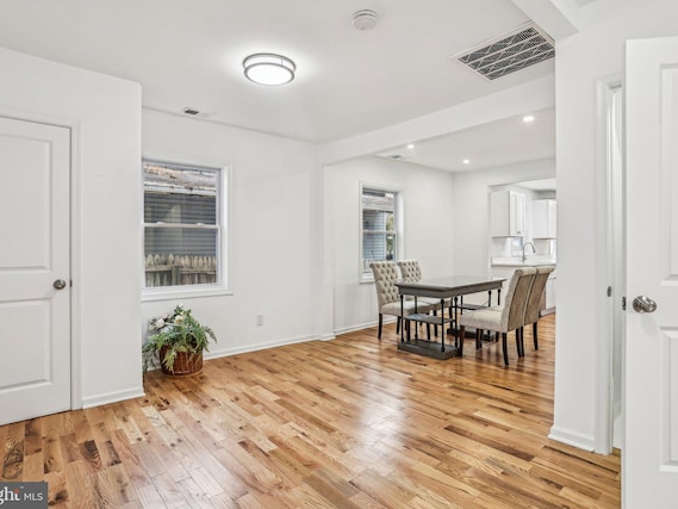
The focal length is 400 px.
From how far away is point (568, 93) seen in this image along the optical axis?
2.41 m

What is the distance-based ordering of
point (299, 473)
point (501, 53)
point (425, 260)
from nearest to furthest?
point (299, 473) < point (501, 53) < point (425, 260)

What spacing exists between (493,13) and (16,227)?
11.2 feet

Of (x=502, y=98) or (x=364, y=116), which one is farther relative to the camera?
(x=364, y=116)

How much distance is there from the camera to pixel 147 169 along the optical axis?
160 inches

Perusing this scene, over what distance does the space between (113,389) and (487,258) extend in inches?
231

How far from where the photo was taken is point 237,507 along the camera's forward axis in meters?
1.86

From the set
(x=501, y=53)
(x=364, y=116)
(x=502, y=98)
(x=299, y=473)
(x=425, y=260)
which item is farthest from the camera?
(x=425, y=260)

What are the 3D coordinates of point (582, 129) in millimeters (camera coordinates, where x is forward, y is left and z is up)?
(2354, -1443, 743)

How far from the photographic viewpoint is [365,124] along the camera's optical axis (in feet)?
14.3

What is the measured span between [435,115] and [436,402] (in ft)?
8.64

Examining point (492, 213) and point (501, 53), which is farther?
point (492, 213)

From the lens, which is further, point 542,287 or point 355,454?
point 542,287

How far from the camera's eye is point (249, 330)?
467 centimetres

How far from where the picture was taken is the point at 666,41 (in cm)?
165

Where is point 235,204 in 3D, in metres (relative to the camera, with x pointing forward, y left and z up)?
(4.53, 1.16, 0.56)

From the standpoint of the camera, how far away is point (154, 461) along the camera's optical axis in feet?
7.46

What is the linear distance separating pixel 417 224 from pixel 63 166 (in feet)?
16.7

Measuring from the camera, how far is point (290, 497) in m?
1.93

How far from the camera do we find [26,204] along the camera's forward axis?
2.88 metres

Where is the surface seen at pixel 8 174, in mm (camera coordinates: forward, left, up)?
(2817, 2275, 552)

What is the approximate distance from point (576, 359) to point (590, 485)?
0.70m

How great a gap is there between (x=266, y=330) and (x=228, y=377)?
43.6 inches
